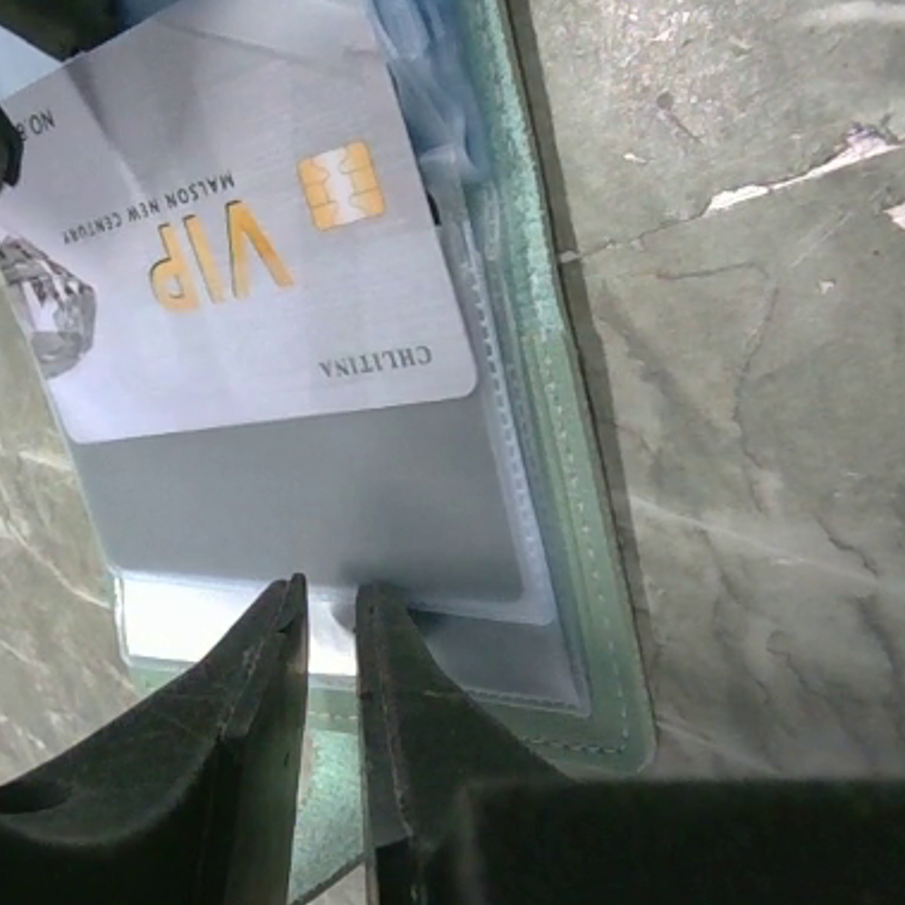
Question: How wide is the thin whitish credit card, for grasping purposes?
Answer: Around 0.056 meters.

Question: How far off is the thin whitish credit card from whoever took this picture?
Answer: Around 0.142 meters.

